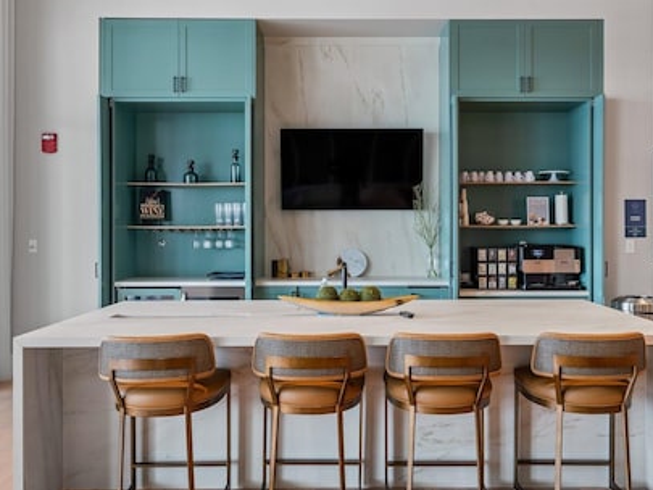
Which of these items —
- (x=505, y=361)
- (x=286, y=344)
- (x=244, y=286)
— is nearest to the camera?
(x=286, y=344)

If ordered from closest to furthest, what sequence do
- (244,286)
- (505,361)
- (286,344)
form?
(286,344) < (505,361) < (244,286)

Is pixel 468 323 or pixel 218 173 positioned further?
pixel 218 173

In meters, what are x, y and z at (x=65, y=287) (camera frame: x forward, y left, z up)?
(4.98, 2.06, -0.33)

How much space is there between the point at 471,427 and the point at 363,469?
0.54 meters

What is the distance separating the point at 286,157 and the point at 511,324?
3.07 metres

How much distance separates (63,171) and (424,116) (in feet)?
9.91

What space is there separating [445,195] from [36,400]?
3329mm

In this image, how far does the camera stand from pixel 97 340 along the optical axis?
2522 mm

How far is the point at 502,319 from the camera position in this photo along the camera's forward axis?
9.02 ft

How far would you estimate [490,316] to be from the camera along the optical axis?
284cm

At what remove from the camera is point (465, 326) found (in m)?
2.62

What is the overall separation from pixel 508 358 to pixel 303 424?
1.00 meters

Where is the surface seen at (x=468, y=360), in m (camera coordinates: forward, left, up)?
(2.33, -0.55, -0.44)

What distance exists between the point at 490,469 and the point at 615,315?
96 cm

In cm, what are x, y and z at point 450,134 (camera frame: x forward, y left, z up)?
(480, -99, 88)

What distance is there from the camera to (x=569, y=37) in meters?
4.68

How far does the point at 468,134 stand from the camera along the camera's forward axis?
17.1ft

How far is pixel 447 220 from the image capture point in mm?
4871

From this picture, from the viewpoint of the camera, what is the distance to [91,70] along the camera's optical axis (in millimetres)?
4890

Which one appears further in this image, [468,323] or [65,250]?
[65,250]

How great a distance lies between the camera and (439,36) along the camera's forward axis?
5197mm

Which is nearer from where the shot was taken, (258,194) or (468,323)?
(468,323)
